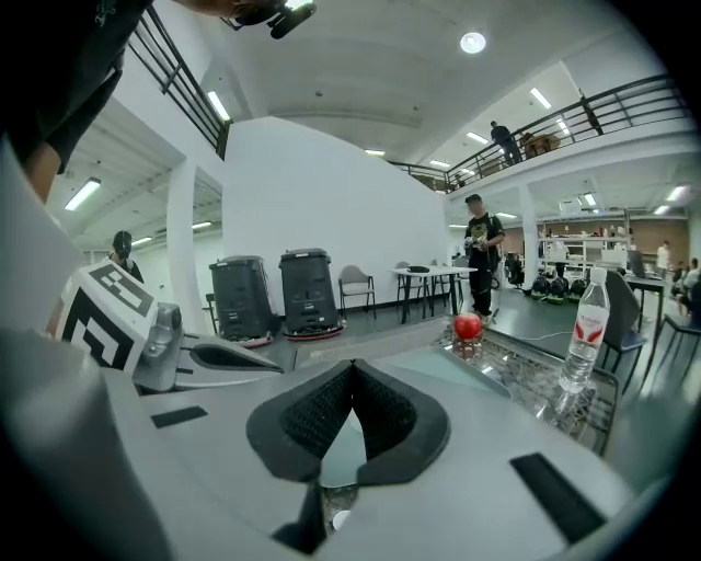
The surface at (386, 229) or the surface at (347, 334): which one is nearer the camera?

The surface at (347, 334).

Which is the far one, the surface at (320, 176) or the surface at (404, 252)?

The surface at (404, 252).

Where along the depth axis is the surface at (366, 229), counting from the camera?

About 2.6 metres.

